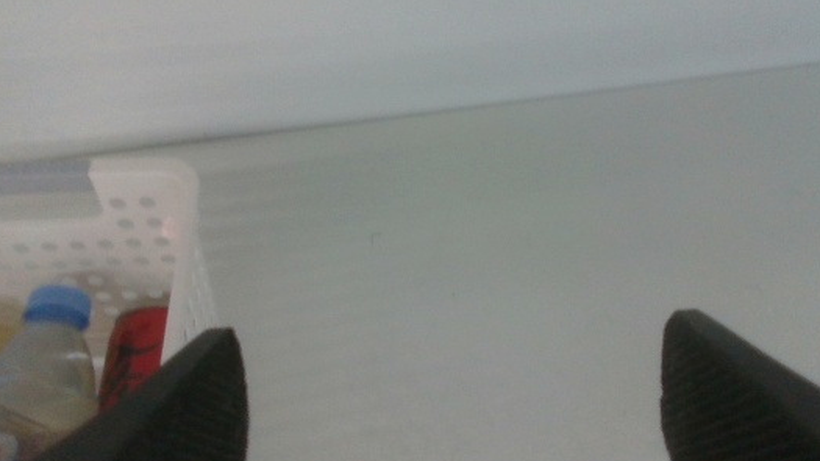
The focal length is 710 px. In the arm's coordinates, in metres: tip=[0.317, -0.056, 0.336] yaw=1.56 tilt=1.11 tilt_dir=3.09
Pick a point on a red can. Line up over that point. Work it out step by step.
Red can: at (136, 350)
Where the gripper would land: below the picture
Offset right in the picture ≈ -0.156 m
Offset up in the picture ≈ 0.146 m
Picture right, in the arm's axes = (cos(yaw), sin(yaw)) = (cos(1.56), sin(1.56)) = (0.011, 1.000)
Picture up, in the arm's axes = (-sin(yaw), cos(yaw)) = (-1.000, 0.011)
Move = offset right × picture right + offset up × picture up = -0.156 × (0.011, 1.000) + 0.146 × (-1.000, 0.011) = (-0.148, -0.154) m
New position = tip + move = (0.317, -0.056) + (-0.148, -0.154) = (0.169, -0.210) m
Length of the move = √((-0.148)² + (-0.154)²) = 0.214 m
Lined up before moving (within 0.02 m)? 0.214 ≥ 0.02, so no
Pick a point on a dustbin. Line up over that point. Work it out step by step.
Dustbin: at (136, 214)
Where the gripper would land: below the picture
Offset right in the picture ≈ -0.153 m
Offset up in the picture ≈ 0.193 m
Picture right, in the arm's axes = (cos(yaw), sin(yaw)) = (cos(1.56), sin(1.56)) = (0.011, 1.000)
Picture up, in the arm's axes = (-sin(yaw), cos(yaw)) = (-1.000, 0.011)
Move = offset right × picture right + offset up × picture up = -0.153 × (0.011, 1.000) + 0.193 × (-1.000, 0.011) = (-0.195, -0.151) m
New position = tip + move = (0.317, -0.056) + (-0.195, -0.151) = (0.122, -0.207) m
Length of the move = √((-0.195)² + (-0.151)²) = 0.247 m
Lined up before moving (within 0.02 m)? 0.247 ≥ 0.02, so no
